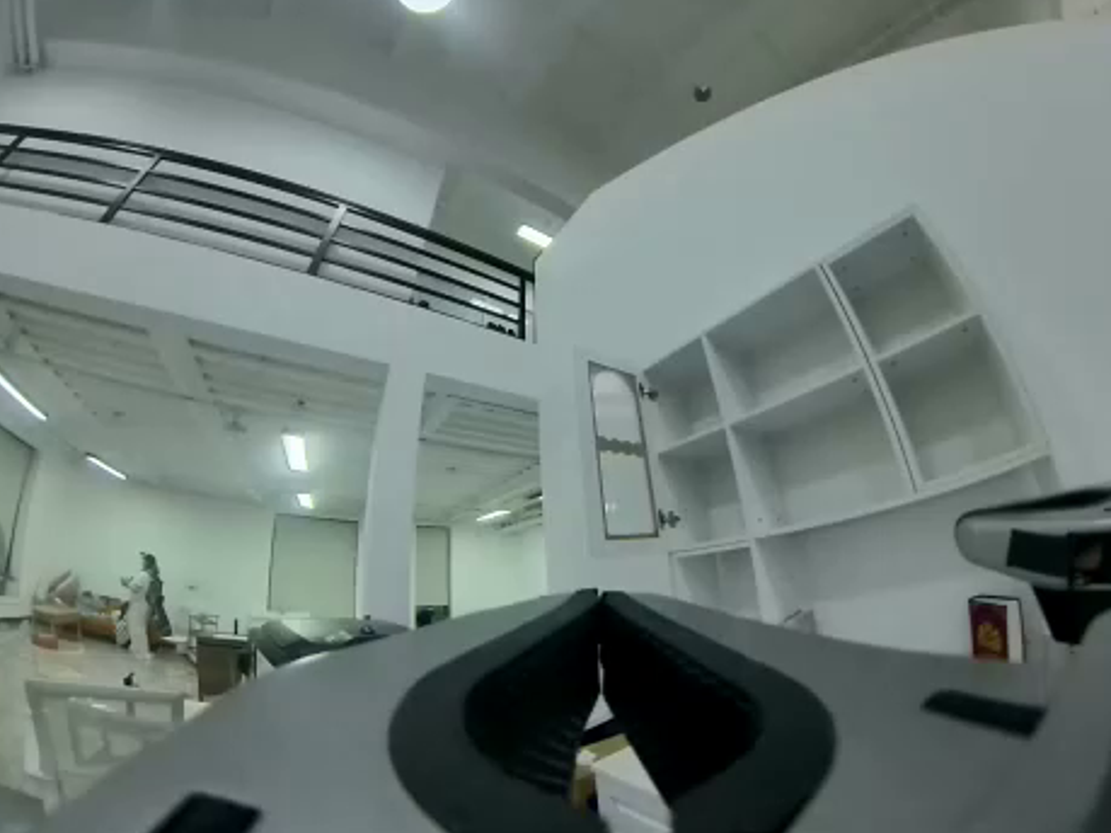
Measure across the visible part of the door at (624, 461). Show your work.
Actual size ≈ 54.9 cm
Endpoints: (617, 371), (631, 538)
Size in pixels = √((631 - 617)² + (538 - 371)²) = 168 px
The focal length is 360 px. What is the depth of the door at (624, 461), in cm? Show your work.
Distance = focal length × actual size / size in pixels = 360 × 54.9 / 168 = 117.6 cm
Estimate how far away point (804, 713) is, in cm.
4.6
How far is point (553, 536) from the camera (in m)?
2.053
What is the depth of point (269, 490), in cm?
422.2
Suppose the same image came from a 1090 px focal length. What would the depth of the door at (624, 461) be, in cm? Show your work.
Distance = focal length × actual size / size in pixels = 1090 × 54.9 / 168 = 356.2 cm
